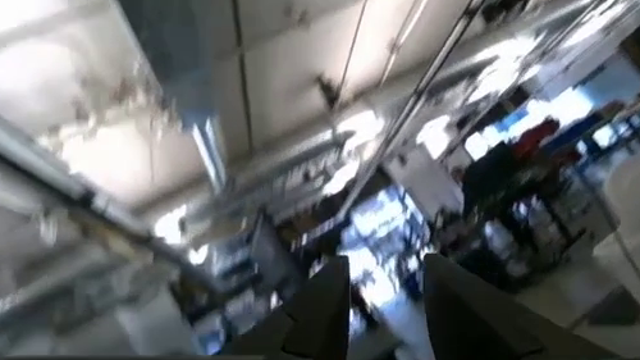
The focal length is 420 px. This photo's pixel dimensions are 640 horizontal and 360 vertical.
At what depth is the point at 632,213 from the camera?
74.05 inches

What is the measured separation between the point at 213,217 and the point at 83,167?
160.5 cm

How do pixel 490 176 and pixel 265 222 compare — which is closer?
pixel 265 222

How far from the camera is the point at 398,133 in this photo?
4893 millimetres

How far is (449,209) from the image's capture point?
4.994 meters

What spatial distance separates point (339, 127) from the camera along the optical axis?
4451mm

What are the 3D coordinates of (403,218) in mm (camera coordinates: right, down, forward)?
(1029, 470, 5021)

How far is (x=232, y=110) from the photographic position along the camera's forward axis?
3541 millimetres

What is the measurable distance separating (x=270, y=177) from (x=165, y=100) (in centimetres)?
199.8

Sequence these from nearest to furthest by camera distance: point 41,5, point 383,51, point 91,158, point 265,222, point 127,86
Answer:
point 265,222
point 41,5
point 127,86
point 91,158
point 383,51

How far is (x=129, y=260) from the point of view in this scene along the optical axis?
14.604ft

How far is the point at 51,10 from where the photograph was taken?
2084 mm

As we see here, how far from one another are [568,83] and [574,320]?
129.75 inches

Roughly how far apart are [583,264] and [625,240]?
201.6 centimetres

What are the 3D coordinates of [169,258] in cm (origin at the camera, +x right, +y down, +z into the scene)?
(-148.6, 77.9, 421.6)

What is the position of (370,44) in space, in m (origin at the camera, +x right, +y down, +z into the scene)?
(0.453, -1.198, 3.705)

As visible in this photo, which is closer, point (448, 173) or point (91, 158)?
point (91, 158)

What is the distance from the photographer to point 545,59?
5052 millimetres

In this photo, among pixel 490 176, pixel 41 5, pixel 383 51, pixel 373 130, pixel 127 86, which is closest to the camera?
pixel 41 5

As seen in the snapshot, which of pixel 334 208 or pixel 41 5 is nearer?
pixel 41 5

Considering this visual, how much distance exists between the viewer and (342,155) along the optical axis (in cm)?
510.4

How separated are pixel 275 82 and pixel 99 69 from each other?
1355 millimetres

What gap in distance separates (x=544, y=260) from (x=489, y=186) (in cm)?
96.5
